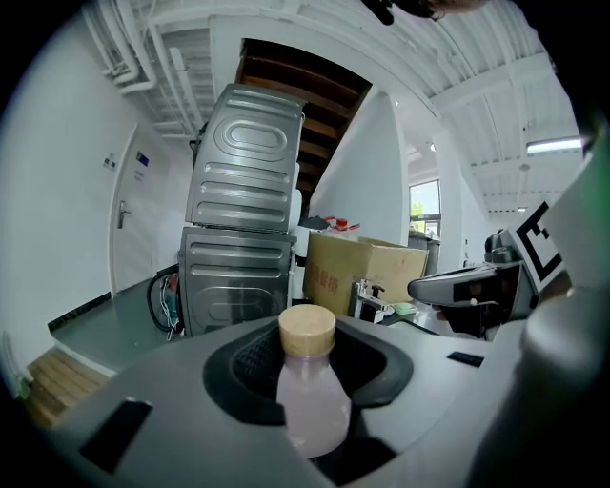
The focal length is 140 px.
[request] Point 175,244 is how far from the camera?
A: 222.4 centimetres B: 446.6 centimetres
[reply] A: 222.4 centimetres
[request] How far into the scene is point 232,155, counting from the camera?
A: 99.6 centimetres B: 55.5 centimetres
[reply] B: 55.5 centimetres
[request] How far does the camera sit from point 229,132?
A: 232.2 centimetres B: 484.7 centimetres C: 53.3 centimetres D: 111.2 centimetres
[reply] C: 53.3 centimetres
